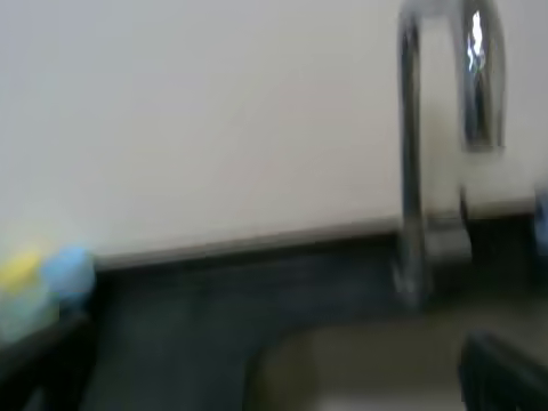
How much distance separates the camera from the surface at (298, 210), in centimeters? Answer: 60.3
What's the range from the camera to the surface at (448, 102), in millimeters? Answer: 517
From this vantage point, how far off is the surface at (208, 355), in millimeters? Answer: 463
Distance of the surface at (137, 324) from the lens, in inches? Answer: 21.3
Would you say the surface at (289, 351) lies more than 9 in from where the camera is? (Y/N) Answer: Y
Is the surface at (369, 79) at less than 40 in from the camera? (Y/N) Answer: Y
